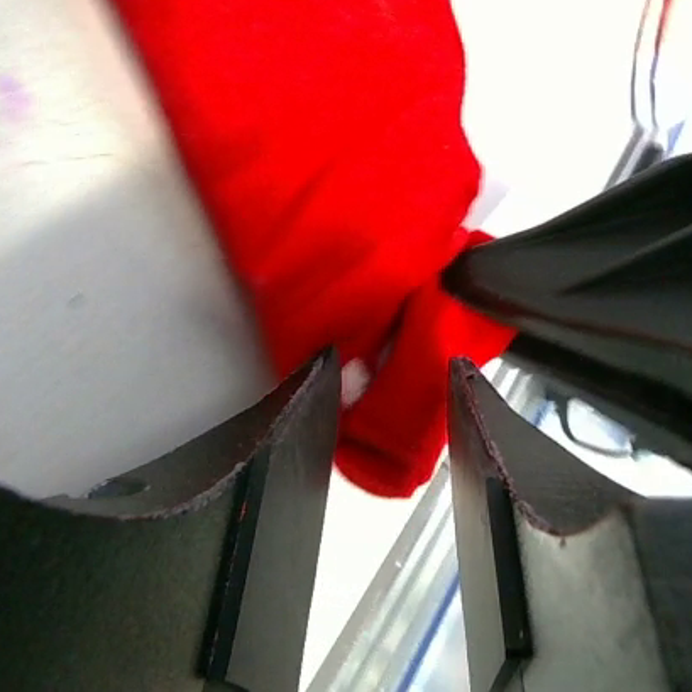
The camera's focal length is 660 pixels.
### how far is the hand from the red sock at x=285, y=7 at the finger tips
78 mm

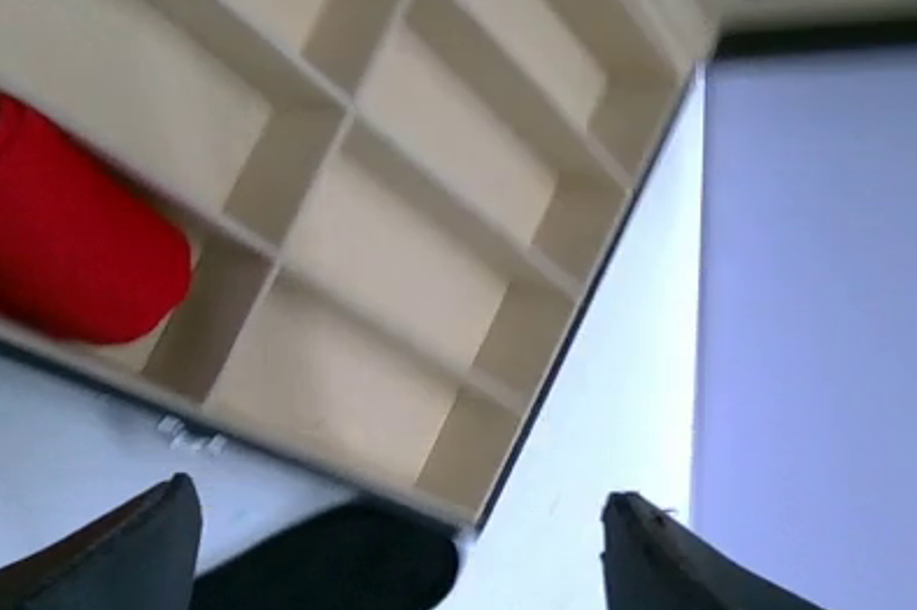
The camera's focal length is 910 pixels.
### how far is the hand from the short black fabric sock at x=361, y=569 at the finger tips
290 mm

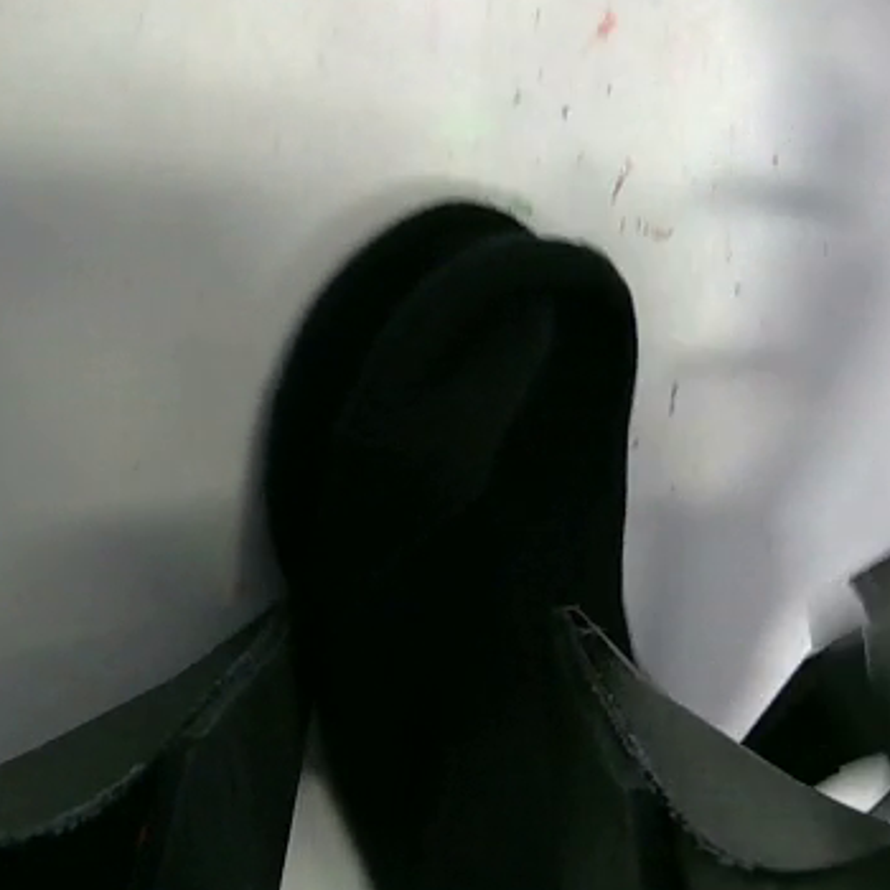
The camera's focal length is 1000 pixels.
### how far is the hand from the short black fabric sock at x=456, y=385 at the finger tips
36 mm

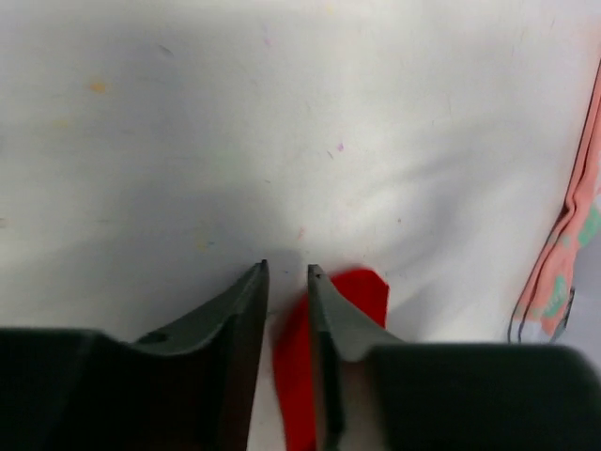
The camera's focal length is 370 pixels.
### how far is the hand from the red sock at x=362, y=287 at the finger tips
64 mm

